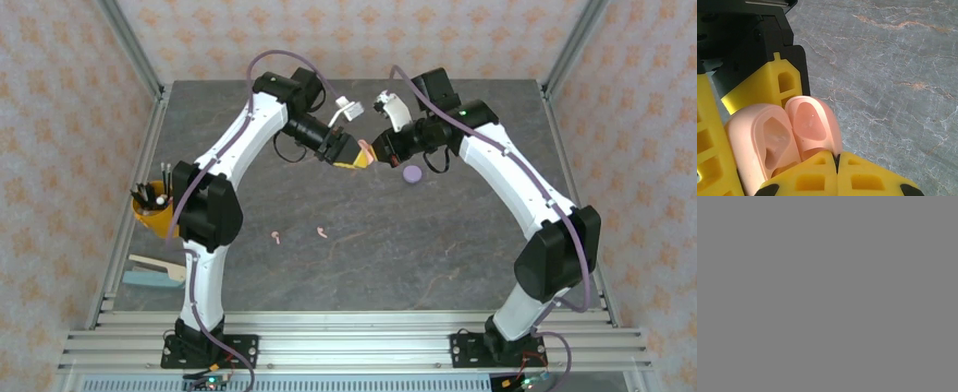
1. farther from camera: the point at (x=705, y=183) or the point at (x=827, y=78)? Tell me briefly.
I think the point at (x=827, y=78).
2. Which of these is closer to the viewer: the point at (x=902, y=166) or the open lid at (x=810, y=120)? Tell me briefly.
The open lid at (x=810, y=120), it seems.
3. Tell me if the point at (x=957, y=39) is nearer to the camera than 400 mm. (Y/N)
Y.
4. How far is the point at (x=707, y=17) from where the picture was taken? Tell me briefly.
Approximately 75 mm.
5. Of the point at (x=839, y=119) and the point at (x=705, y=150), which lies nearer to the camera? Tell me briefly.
the point at (x=705, y=150)
